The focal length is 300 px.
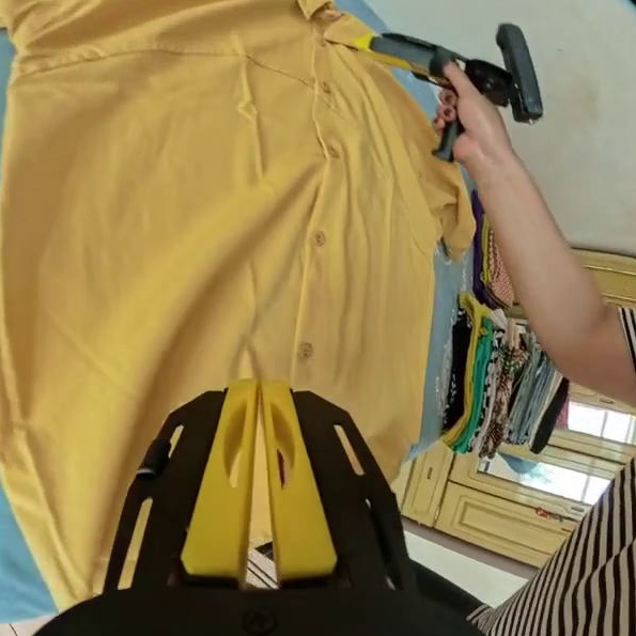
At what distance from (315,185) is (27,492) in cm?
33.5

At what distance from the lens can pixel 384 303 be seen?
405mm

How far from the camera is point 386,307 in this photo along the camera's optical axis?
0.408m

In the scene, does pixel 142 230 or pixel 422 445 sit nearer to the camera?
pixel 142 230

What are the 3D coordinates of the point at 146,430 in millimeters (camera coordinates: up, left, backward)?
(-67, 106, -156)

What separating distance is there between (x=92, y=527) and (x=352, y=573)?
175mm

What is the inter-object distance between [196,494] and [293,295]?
212mm

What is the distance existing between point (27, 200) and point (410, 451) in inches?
24.15

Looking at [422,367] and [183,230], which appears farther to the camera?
[422,367]

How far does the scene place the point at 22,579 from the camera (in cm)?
7.2

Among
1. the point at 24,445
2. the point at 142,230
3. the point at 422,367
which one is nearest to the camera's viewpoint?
the point at 24,445

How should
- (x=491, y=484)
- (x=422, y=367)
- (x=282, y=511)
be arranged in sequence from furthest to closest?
(x=491, y=484)
(x=422, y=367)
(x=282, y=511)

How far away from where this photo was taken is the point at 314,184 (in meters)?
0.289

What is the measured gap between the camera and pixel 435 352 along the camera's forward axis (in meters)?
0.606

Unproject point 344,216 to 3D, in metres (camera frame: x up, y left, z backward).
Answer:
(0.111, -0.031, -0.329)

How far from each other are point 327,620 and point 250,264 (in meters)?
0.222

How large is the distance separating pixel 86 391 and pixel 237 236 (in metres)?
0.150

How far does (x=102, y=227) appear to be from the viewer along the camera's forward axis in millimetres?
142

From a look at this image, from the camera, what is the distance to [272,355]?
24.3cm

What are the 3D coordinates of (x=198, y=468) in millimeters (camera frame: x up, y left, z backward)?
(-41, 33, -71)

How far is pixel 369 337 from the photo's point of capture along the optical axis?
37.2 cm

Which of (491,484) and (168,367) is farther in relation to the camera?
(491,484)

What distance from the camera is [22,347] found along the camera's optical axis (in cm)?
10.4
